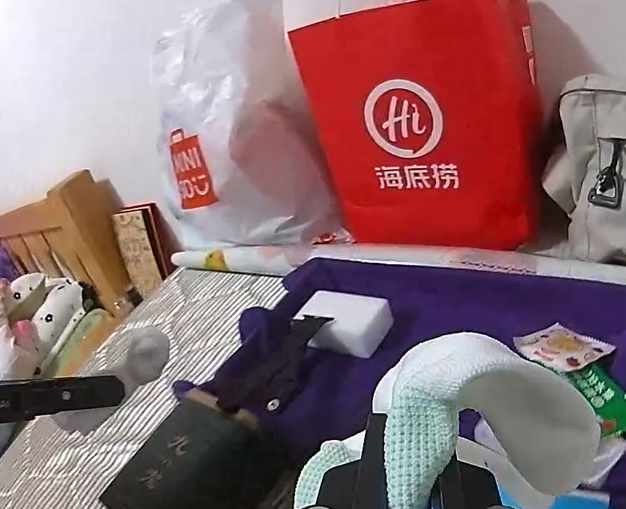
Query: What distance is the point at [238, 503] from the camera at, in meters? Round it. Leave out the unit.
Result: 0.29
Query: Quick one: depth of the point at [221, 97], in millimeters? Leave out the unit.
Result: 514
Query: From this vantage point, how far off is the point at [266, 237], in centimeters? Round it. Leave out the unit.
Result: 58
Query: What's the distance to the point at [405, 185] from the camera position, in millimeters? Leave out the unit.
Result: 491
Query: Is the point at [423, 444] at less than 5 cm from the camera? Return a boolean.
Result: false
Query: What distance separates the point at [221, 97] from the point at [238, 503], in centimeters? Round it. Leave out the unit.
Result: 42
